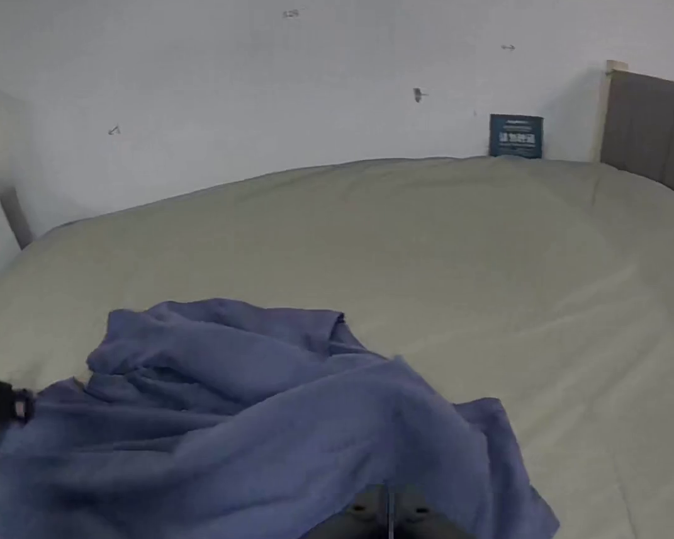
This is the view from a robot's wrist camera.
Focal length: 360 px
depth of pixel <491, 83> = 91.8 centimeters
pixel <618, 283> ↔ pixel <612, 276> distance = 1.6 centimeters
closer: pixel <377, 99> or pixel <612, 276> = Pixel <612, 276>
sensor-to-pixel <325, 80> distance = 96.0 centimeters
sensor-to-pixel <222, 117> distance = 102.2 centimeters
